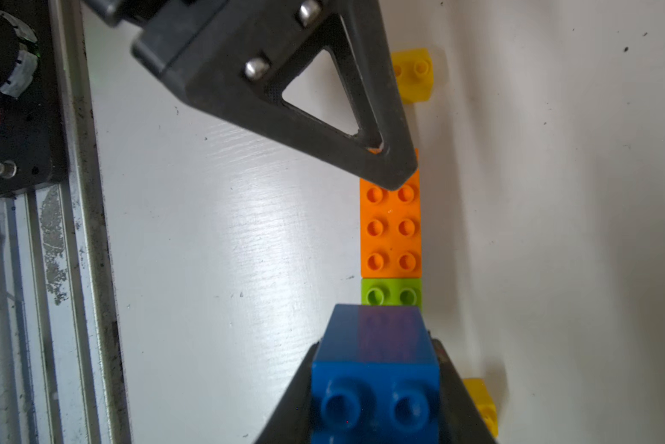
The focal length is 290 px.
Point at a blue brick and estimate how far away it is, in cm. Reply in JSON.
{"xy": [375, 368], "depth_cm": 7.2}
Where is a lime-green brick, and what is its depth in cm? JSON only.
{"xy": [383, 291], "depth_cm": 14.4}
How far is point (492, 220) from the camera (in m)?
0.202
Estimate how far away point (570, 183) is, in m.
0.200
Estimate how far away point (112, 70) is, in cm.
23.0
